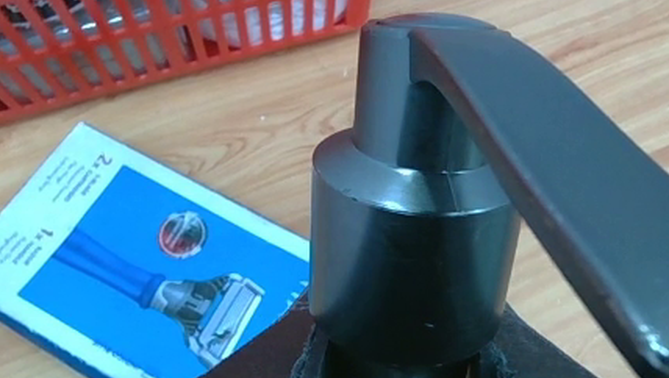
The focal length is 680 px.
Query: Can you tell how far the spot at x=458, y=339 is from the camera, in cm? Round it. Digits only.
Result: 10
Query: how far between the spot at x=613, y=158 and the spot at x=524, y=277
Answer in cm. Round it. Digits only.
Result: 34
Query: Which one is deeper in the image, the spot at x=636, y=28 or the spot at x=222, y=252?
Result: spot at x=636, y=28
Query: camera to the spot at x=386, y=308 distance pls
Answer in cm. Round it. Digits only.
Result: 10
Query: Camera-to-spot at x=524, y=277 range, in cm? Round it. Digits only.
Result: 39
Query: Not the pixel distance, the real one: how far is the spot at x=222, y=252 from the spot at x=386, y=308, in cm? Round it. Digits only.
Result: 29
Query: Let me know the depth of the spot at x=613, y=158. Answer in cm. Round it. Digits only.
Result: 6
